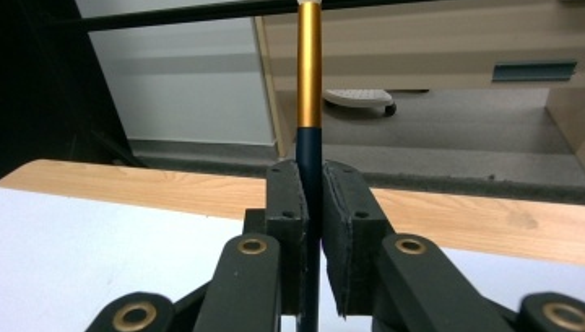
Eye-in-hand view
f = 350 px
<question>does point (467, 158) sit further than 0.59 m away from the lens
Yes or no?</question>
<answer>yes</answer>
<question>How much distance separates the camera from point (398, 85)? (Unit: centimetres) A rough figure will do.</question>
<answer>131 cm</answer>
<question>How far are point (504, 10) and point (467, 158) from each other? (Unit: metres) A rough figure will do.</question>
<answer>0.57 m</answer>
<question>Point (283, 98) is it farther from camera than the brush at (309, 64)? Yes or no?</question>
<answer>yes</answer>
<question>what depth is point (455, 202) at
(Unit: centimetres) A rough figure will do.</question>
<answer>36 cm</answer>
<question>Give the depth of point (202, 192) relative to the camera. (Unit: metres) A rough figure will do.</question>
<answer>0.43 m</answer>
